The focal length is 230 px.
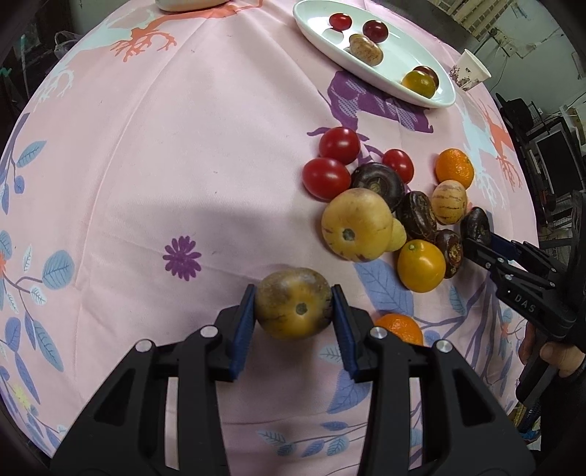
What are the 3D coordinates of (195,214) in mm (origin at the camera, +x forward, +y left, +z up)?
(134, 62, 12)

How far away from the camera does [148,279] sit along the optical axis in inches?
4.61

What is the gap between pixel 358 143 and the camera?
0.15 m

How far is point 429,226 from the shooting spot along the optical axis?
0.15m

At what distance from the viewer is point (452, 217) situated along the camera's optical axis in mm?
166

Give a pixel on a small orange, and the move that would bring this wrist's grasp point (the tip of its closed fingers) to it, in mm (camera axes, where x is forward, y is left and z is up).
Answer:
(400, 327), offset (-8, -69, -25)

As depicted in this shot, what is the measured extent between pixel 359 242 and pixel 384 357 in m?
0.07

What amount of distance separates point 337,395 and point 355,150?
0.18 meters

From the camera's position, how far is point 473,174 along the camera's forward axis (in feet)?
0.57

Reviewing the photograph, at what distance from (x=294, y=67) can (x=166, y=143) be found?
13.6 cm

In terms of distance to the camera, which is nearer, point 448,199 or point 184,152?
point 184,152

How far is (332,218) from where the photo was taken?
13.2 centimetres

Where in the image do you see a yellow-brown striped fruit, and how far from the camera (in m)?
[294,308], 0.100 m

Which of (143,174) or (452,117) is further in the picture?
(452,117)

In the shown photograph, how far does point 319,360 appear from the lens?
0.13 m

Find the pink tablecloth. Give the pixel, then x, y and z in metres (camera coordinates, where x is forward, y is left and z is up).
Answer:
(147, 183), at (0.128, 0.099, 0.034)

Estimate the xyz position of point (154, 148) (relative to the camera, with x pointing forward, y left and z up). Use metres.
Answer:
(0.133, 0.101, 0.061)

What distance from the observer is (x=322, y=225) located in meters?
0.14

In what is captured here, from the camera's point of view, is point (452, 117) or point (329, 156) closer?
point (329, 156)

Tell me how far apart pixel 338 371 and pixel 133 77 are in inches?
12.03
